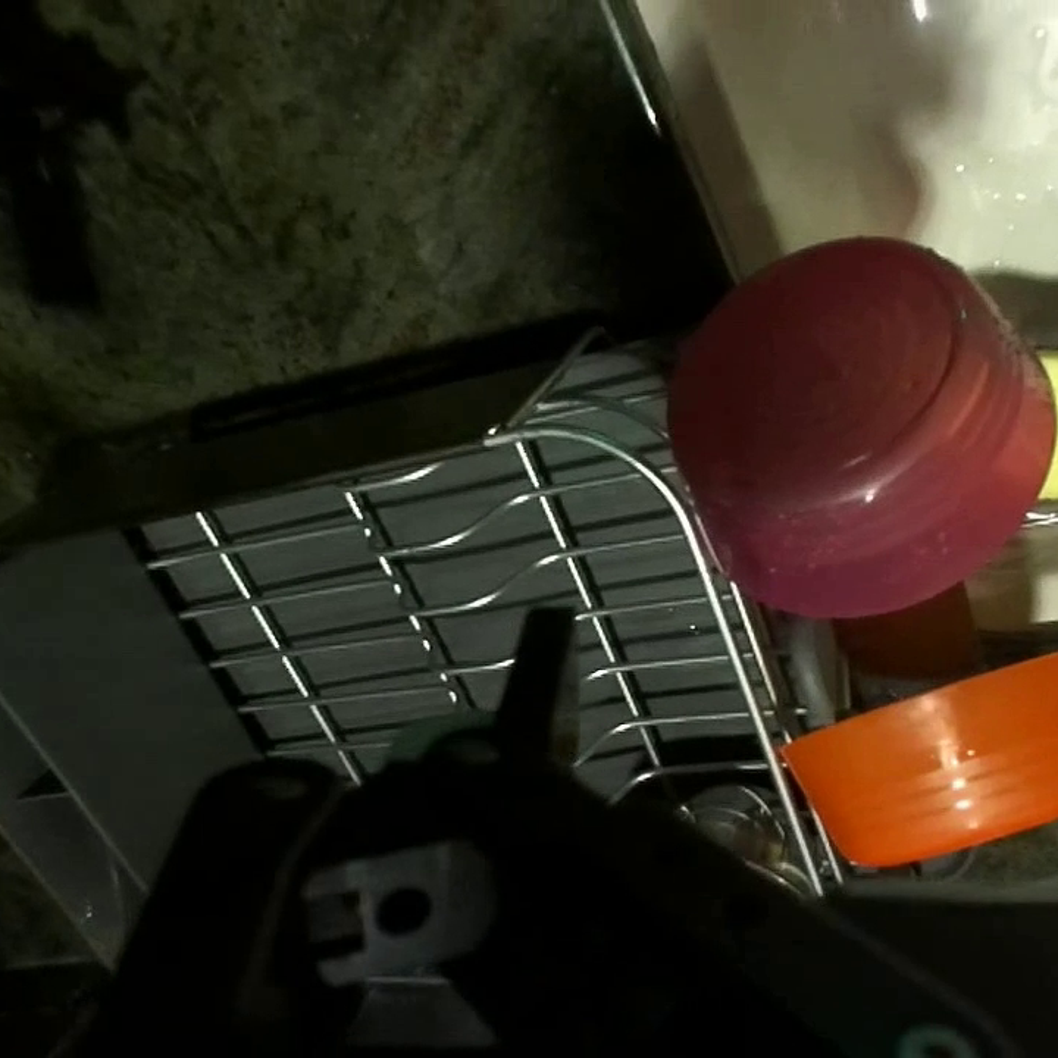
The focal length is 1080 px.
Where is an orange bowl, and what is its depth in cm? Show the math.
Location: (974, 761)
Opposite edges: (937, 689), (986, 841)
Span in the image = √((986 − 937)² + (841 − 689)²) = 160 px
Real span ≈ 5.3 cm
Depth = focal length × real span ÷ span in the image = 1080 × 5.3 ÷ 160 = 35.8 cm
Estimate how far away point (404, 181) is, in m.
0.451
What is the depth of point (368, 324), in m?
0.492
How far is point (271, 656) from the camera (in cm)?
55.9
